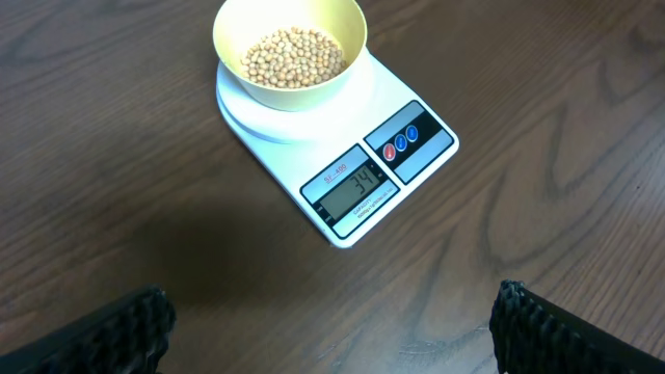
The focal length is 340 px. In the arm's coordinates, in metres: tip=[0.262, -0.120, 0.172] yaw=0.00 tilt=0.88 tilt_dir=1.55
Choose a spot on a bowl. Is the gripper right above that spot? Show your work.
Bowl: at (250, 19)
Spot straight below the gripper: (327, 327)
Offset right in the picture ~ -0.071 m
Offset up in the picture ~ 0.239 m
Picture right, in the arm's axes = (cos(yaw), sin(yaw)) = (cos(0.00), sin(0.00)) = (1.000, 0.000)
Picture up, in the arm's axes = (-sin(yaw), cos(yaw)) = (0.000, 1.000)
Move = offset right * picture right + offset up * picture up = -0.071 * (1.000, 0.000) + 0.239 * (0.000, 1.000) = (-0.071, 0.239) m
Target = tip + move = (0.262, -0.120) + (-0.071, 0.239) = (0.191, 0.119) m
Length of the move = sqrt((-0.071)**2 + 0.239**2) = 0.249 m
Lined up (within 0.02 m)? 0.249 >= 0.02, so no
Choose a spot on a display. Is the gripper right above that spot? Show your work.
Display: at (354, 188)
Spot straight below the gripper: (327, 327)
Offset right in the picture ~ 0.020 m
Offset up in the picture ~ 0.107 m
Picture right, in the arm's axes = (cos(yaw), sin(yaw)) = (cos(0.00), sin(0.00)) = (1.000, 0.000)
Picture up, in the arm's axes = (-sin(yaw), cos(yaw)) = (0.000, 1.000)
Move = offset right * picture right + offset up * picture up = 0.020 * (1.000, 0.000) + 0.107 * (0.000, 1.000) = (0.020, 0.107) m
Target = tip + move = (0.262, -0.120) + (0.020, 0.107) = (0.282, -0.013) m
Length of the move = sqrt(0.020**2 + 0.107**2) = 0.109 m
Lined up (within 0.02 m)? 0.109 >= 0.02, so no
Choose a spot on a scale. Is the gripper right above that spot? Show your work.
Scale: at (349, 152)
Spot straight below the gripper: (327, 327)
Offset right in the picture ~ 0.016 m
Offset up in the picture ~ 0.139 m
Picture right, in the arm's axes = (cos(yaw), sin(yaw)) = (cos(0.00), sin(0.00)) = (1.000, 0.000)
Picture up, in the arm's axes = (-sin(yaw), cos(yaw)) = (0.000, 1.000)
Move = offset right * picture right + offset up * picture up = 0.016 * (1.000, 0.000) + 0.139 * (0.000, 1.000) = (0.016, 0.139) m
Target = tip + move = (0.262, -0.120) + (0.016, 0.139) = (0.278, 0.019) m
Length of the move = sqrt(0.016**2 + 0.139**2) = 0.140 m
Lined up (within 0.02 m)? 0.140 >= 0.02, so no
